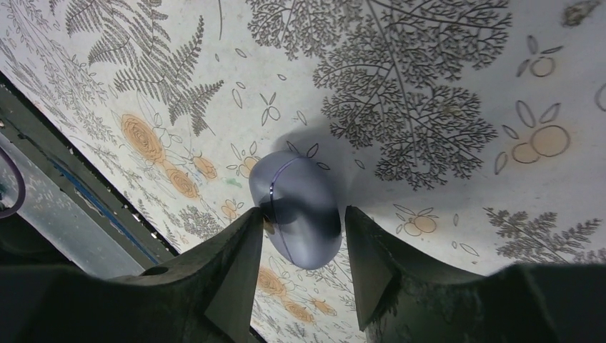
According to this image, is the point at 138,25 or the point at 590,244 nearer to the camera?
the point at 590,244

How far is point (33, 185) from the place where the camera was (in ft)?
1.46

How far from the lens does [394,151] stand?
0.13m

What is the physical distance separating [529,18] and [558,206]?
0.216ft

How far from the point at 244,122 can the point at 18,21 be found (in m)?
0.18

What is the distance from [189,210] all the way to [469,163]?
0.21 metres

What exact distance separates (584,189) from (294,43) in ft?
0.37

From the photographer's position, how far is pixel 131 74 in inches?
7.06

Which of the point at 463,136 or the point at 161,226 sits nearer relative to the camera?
the point at 463,136

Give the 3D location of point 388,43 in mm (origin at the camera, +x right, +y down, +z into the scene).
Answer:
(27, -43, 102)

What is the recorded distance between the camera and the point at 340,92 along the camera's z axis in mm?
122

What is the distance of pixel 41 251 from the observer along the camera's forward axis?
774mm

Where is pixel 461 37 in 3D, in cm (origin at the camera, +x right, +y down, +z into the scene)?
(4.6, -4.1, 9.1)

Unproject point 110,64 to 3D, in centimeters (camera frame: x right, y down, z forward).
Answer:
(-11.7, -6.6, 18.3)

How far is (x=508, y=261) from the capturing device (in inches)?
5.16

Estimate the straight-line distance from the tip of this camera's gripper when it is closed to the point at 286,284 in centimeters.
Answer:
11.9

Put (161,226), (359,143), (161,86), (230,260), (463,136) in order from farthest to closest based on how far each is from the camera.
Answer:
(161,226)
(161,86)
(359,143)
(463,136)
(230,260)

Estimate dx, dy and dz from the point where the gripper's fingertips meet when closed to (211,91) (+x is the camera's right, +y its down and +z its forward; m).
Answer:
(-0.047, -0.061, 0.006)

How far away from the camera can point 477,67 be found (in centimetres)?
9.4

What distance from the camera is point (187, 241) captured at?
0.963 feet

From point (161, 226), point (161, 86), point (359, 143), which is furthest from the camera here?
point (161, 226)

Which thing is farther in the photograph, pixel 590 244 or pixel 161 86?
pixel 161 86

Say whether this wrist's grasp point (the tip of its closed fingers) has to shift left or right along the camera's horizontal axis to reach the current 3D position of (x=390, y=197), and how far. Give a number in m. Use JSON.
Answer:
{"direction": "right", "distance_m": 0.040}

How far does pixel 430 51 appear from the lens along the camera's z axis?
0.10 metres

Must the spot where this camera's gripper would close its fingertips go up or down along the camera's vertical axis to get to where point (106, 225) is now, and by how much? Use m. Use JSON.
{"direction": "down", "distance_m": 0.045}

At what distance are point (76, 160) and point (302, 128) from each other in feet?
0.92

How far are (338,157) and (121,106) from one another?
0.16 m
